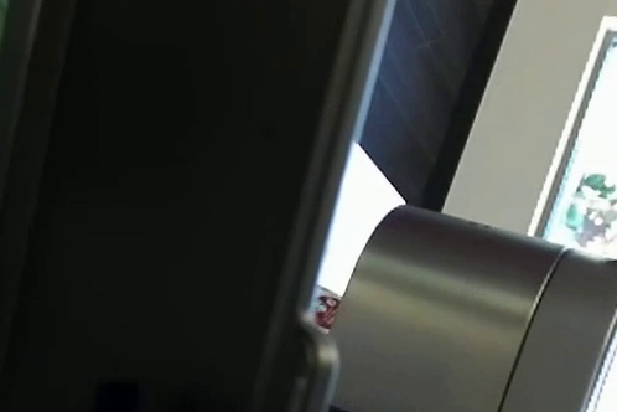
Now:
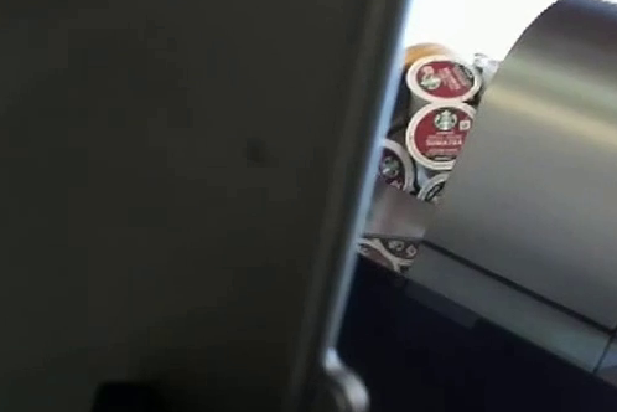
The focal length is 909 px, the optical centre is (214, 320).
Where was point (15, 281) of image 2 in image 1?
[150, 317]
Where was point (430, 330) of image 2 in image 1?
out of view
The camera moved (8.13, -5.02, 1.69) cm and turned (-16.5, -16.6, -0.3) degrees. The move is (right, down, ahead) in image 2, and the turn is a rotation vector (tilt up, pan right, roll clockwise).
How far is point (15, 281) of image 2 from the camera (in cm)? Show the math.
In image 1: (150, 317)
Lens distortion: small
Corrected for the turn = (150, 317) rotated by (16.5, 16.6, 0.3) degrees = (423, 43)
Shift in x = 423 - 15 = 408 px
Pixels from centre = 423 - 214 = 209 px
Depth = (focal length * move right - pixels from centre * move ahead) / shift = (909 * 8.13 - 209 * 1.69) / 408 = (7390.17 - 353.21) / 408 = 7036.96 / 408 = 17.2 cm
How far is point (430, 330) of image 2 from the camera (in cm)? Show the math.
In image 1: out of view, so can't triangulate
Depth by eye ~ 30.4 cm
